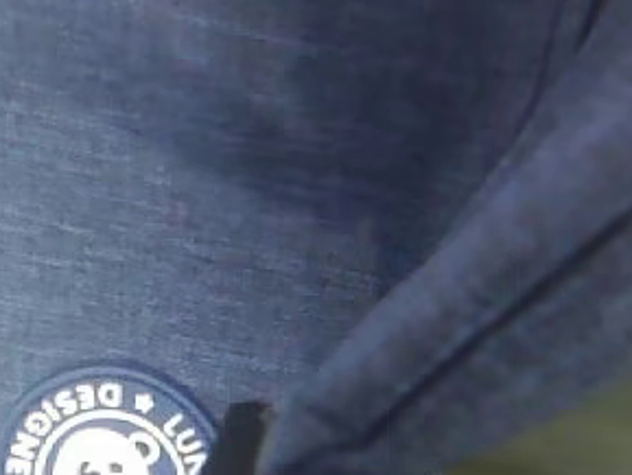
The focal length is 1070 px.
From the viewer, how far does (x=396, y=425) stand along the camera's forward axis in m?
0.10

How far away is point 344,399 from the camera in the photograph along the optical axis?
0.322ft

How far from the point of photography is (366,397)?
0.10 meters

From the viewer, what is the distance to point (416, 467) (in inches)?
3.86
